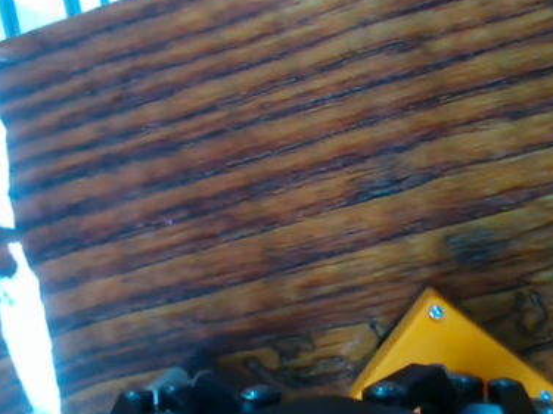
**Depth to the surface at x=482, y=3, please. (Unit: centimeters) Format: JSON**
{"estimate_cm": 37.2}

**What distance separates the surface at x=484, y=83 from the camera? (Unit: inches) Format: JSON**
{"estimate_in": 14.7}

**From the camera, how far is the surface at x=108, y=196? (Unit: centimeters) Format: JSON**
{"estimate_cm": 40.6}

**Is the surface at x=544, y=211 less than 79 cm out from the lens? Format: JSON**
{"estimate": true}

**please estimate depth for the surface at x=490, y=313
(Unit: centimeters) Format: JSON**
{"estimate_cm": 37.3}

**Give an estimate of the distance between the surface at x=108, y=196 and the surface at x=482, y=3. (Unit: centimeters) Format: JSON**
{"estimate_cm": 24.6}

